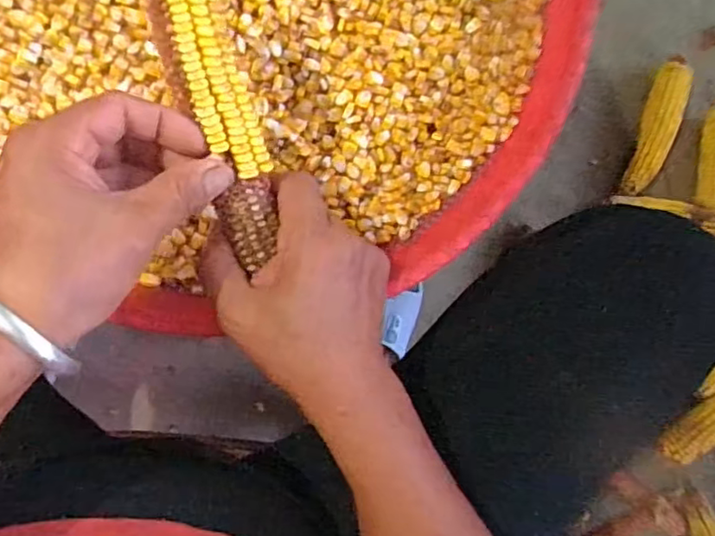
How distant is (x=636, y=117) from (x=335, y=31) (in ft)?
1.901

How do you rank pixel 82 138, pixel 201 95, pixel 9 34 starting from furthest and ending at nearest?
pixel 9 34 > pixel 201 95 > pixel 82 138

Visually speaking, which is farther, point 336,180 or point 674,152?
point 674,152

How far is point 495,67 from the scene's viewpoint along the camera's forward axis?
1.359 feet

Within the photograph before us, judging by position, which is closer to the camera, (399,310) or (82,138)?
(82,138)

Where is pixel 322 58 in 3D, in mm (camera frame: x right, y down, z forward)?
(-23, -141, 408)

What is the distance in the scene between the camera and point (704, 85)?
84.6cm

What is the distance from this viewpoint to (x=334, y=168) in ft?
1.322

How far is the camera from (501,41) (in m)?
0.415

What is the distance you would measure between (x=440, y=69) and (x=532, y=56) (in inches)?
2.48

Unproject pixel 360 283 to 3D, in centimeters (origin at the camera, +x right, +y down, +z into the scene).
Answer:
(0.1, 0.8, 32.1)

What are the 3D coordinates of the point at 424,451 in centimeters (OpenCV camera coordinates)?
(3.5, 9.6, 31.6)

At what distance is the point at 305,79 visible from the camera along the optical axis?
406 mm

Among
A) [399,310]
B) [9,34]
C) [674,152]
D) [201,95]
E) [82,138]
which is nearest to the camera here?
[82,138]

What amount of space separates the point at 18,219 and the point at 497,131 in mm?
291

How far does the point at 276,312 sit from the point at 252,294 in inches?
0.61

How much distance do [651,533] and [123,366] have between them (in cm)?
73.4

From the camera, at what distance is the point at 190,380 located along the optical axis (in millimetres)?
782

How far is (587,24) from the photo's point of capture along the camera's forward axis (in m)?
0.374

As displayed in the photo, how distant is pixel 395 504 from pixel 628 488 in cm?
64.8

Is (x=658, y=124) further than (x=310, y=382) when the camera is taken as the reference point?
Yes

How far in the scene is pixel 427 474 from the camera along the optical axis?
31.2 cm

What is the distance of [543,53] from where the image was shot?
405 millimetres
